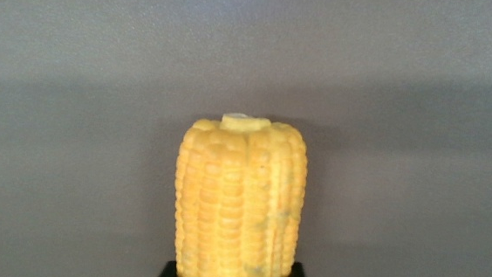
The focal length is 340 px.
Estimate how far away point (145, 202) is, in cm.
16.5
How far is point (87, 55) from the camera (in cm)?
14.8
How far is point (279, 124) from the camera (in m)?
0.13
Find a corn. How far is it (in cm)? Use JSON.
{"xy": [242, 164], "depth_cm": 11.6}
